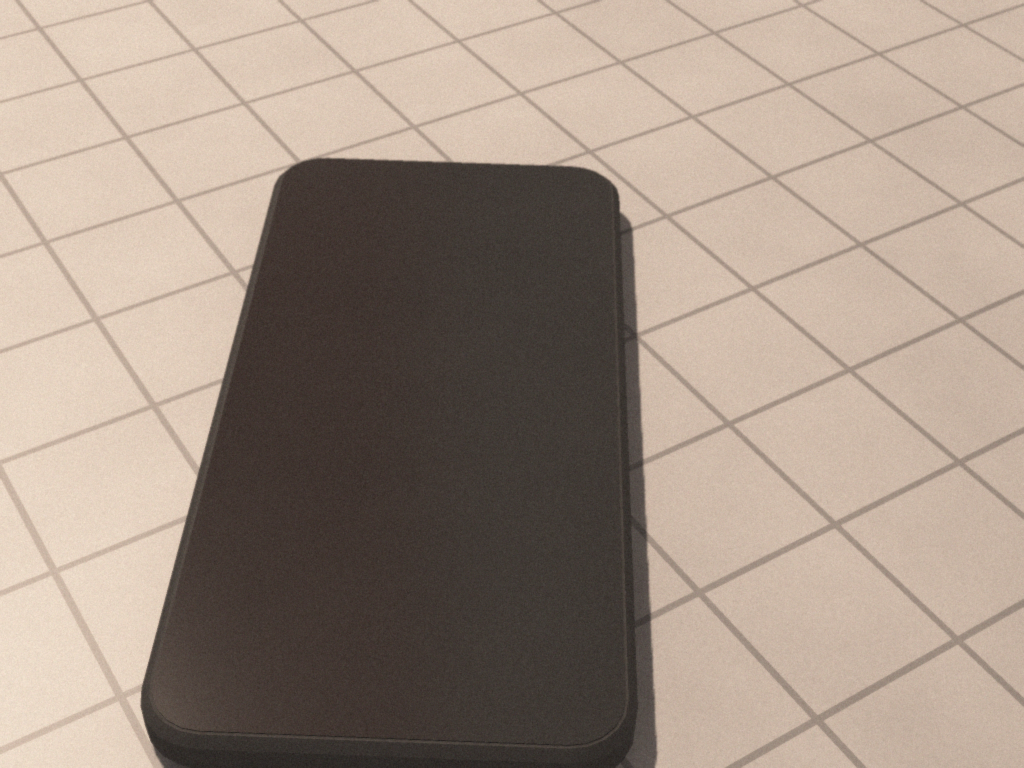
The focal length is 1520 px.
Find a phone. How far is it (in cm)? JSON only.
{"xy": [413, 485], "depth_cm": 25.8}
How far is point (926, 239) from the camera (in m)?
0.328
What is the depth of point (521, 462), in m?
0.262
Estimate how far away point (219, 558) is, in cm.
24.5
